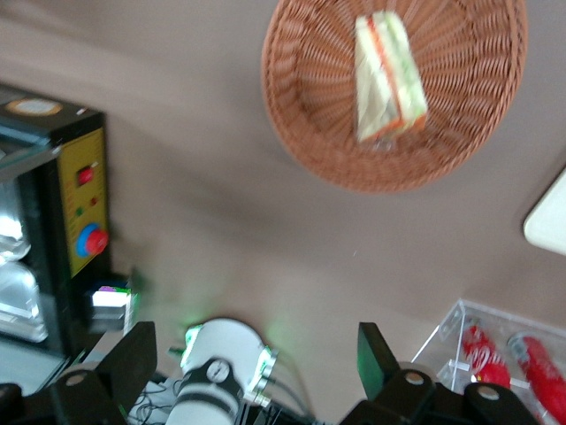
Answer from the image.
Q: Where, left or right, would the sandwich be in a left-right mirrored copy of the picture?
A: left
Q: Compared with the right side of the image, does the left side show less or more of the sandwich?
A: less
